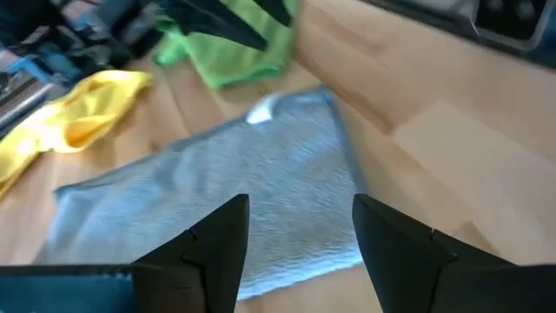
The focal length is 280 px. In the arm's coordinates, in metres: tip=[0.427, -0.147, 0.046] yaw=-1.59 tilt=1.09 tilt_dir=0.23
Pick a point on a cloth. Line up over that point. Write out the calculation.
Cloth: at (281, 160)
Where the gripper would land: (344, 256)
Error right in the image ≈ -0.038 m
Error up in the image ≈ 0.079 m
Image right, in the arm's axes = (cos(yaw), sin(yaw)) = (cos(-1.59), sin(-1.59)) = (-0.019, -1.000)
Image up, in the arm's axes = (-sin(yaw), cos(yaw)) = (1.000, -0.019)
Move = error right × image right + error up × image up = -0.038 × (-0.019, -1.000) + 0.079 × (1.000, -0.019) = (0.080, 0.036) m
Target = tip + move = (0.427, -0.147) + (0.080, 0.036) = (0.507, -0.111) m
Distance to move = √(0.080² + 0.036²) = 0.088 m
Lined up to begin with (within 0.02 m)? 0.088 ≥ 0.02, so no
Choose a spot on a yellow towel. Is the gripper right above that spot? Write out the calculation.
Yellow towel: at (74, 120)
Where the gripper would land: (344, 256)
Error right in the image ≈ -0.343 m
Error up in the image ≈ 0.232 m
Image right, in the arm's axes = (cos(yaw), sin(yaw)) = (cos(-1.59), sin(-1.59)) = (-0.019, -1.000)
Image up, in the arm's axes = (-sin(yaw), cos(yaw)) = (1.000, -0.019)
Move = error right × image right + error up × image up = -0.343 × (-0.019, -1.000) + 0.232 × (1.000, -0.019) = (0.239, 0.339) m
Target = tip + move = (0.427, -0.147) + (0.239, 0.339) = (0.666, 0.192) m
Distance to move = √(0.239² + 0.339²) = 0.415 m
Lined up (within 0.02 m)? 0.415 ≥ 0.02, so no
